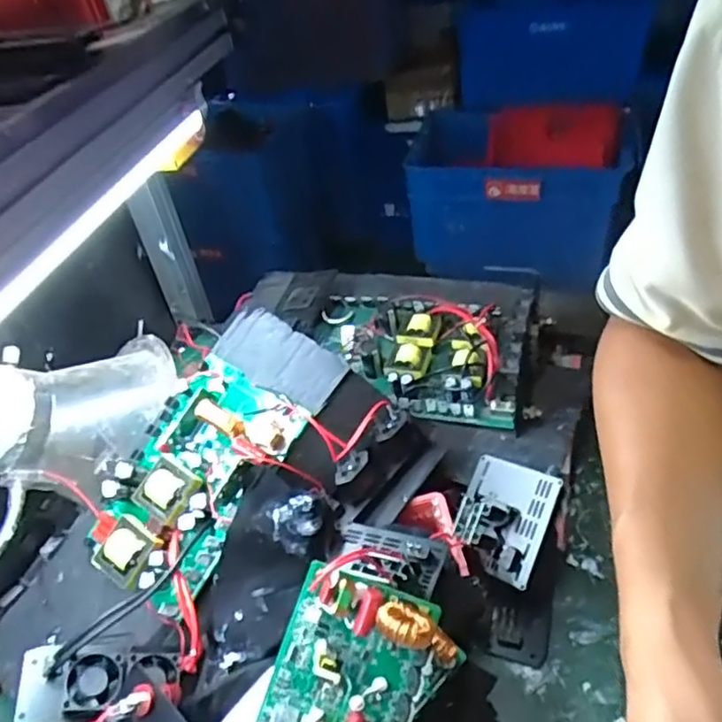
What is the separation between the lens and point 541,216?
5.408ft

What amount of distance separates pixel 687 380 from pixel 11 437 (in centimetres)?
56.1

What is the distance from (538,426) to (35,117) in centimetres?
52.5

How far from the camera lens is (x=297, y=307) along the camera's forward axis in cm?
81.9

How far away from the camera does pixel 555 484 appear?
0.548 metres

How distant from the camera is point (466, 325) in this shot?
0.729m

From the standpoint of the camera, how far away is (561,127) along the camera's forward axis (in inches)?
65.92

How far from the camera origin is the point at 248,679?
50.4 cm

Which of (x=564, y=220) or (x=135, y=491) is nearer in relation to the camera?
(x=135, y=491)

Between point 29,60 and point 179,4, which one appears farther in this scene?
point 179,4

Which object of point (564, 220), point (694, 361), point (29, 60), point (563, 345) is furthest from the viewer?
point (564, 220)

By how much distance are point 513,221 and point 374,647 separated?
1.446 meters

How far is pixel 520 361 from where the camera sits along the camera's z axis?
2.133 feet

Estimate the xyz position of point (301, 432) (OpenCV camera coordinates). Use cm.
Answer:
(-5.4, 6.4, 56.8)

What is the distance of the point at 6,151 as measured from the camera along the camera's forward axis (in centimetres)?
36.2

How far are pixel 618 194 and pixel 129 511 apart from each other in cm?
142.8

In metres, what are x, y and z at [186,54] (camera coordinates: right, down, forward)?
(-0.149, -0.262, 0.538)

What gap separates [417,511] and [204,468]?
0.205m

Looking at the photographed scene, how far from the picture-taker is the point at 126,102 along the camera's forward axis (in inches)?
18.72

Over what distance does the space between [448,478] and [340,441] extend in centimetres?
13.8

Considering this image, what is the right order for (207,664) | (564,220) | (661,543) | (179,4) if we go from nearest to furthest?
(661,543) < (207,664) < (179,4) < (564,220)

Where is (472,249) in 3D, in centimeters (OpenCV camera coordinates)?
(31.4, -31.2, 177.2)

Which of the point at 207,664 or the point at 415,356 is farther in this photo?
the point at 415,356
